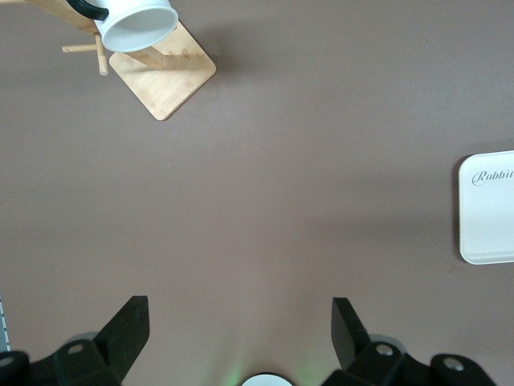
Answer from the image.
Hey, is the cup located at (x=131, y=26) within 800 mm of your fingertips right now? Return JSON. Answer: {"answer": true}
